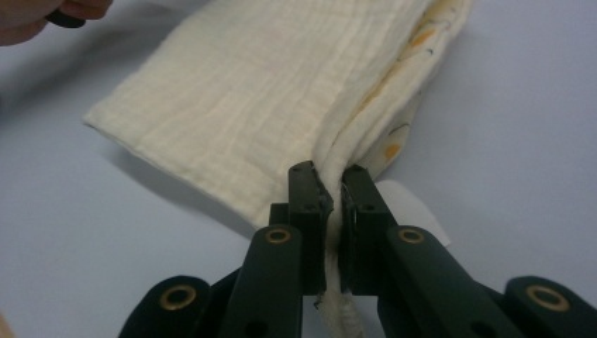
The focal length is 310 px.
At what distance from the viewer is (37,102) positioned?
0.213m

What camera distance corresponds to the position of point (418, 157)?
0.465 ft

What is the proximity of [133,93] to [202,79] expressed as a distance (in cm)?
3.9

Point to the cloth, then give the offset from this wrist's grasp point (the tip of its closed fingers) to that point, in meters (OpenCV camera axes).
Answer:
(268, 99), offset (-0.025, -0.044, 0.053)

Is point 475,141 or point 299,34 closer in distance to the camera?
point 475,141

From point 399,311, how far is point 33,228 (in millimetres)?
192

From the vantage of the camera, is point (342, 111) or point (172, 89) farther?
point (172, 89)

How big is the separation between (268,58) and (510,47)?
132 millimetres

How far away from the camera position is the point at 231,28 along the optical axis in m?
0.195

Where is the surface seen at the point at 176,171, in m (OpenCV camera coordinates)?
(-0.054, 0.001, 0.136)

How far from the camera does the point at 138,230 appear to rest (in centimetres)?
15.0

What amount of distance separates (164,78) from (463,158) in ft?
0.543

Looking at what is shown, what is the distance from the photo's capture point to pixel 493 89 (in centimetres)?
15.1

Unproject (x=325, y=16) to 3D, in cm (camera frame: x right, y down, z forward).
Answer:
(1.7, -9.5, 18.9)

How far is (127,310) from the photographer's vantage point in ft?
0.438

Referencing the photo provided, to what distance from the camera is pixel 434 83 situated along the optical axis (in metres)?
0.161

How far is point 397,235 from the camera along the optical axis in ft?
0.230

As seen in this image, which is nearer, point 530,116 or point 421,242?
point 421,242
